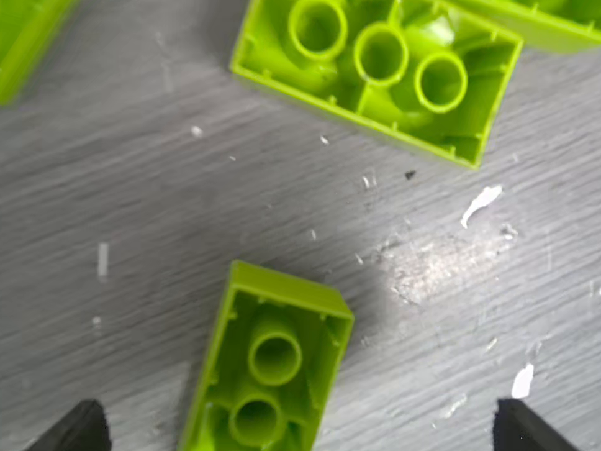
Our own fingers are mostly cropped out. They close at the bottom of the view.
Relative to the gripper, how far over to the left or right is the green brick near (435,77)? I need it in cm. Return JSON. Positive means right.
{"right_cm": 3.7}
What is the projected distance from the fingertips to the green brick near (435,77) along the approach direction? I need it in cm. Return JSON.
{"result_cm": 4.6}
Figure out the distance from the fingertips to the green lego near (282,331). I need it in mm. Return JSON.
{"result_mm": 21}
